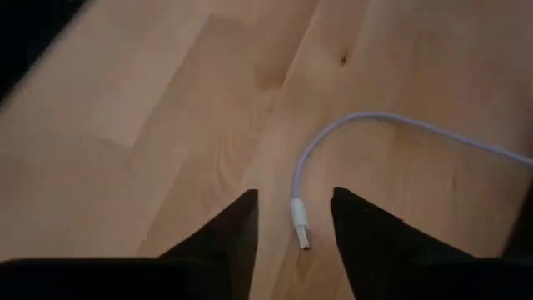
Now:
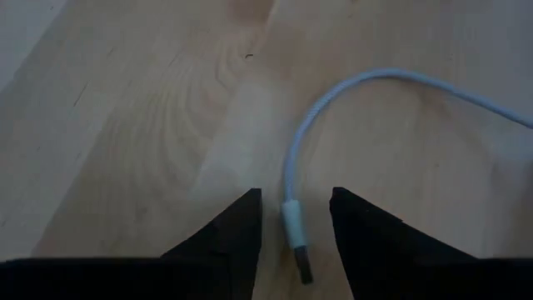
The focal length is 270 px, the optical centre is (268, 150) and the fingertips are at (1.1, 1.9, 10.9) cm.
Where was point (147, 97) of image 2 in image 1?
[208, 141]
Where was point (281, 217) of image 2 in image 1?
[292, 210]
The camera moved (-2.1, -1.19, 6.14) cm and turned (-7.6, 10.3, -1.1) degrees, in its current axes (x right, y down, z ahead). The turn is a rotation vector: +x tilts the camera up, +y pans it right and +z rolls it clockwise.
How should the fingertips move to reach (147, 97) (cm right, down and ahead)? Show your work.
Same point in image 1: (208, 141)
Lens distortion: small
Without the rotation = (208, 141) rotated by (7.6, -10.3, 1.1) degrees = (154, 101)
Disparity in x = 154 - 147 = 7 px, too small to triangulate
Depth by eye: about 11.3 cm
Right of the camera = (x - centre x) * depth / focal length = (147 - 268) * 11.3 / 270 = -5.1 cm
Down from the camera = (y - centre y) * depth / focal length = (97 - 150) * 11.3 / 270 = -2.2 cm
From the fingertips = (right, down, depth) - fingertips = (-5.1, -2.2, 11.3) - (1.1, 1.9, 10.9) = (-6.2, -4.1, 0.4) cm
Is that point where the fingertips would close? no
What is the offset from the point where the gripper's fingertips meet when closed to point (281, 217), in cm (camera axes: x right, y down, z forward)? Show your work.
Same point in image 1: (292, 210)
Lens distortion: small
Without the rotation = (292, 210) rotated by (7.6, -10.3, 1.1) degrees = (242, 173)
Disparity in y = 173 - 217 = -44 px
Pixels from centre = 173 - 150 = 23 px
Depth = (focal length * move down - pixels from centre * move ahead) / disparity = (270 * (-1.19) - 23 * 6.14) / (-44) = (-321.3 - 141.22) / (-44) = -462.52 / (-44) = 10.5 cm
Right of the camera = (x - centre x) * depth / focal length = (281 - 268) * 10.5 / 270 = 0.5 cm
Down from the camera = (y - centre y) * depth / focal length = (217 - 150) * 10.5 / 270 = 2.6 cm
From the fingertips = (right, down, depth) - fingertips = (0.5, 2.6, 10.5) - (1.1, 1.9, 10.9) = (-0.6, 0.7, -0.4) cm
Is that point where the fingertips would close? yes
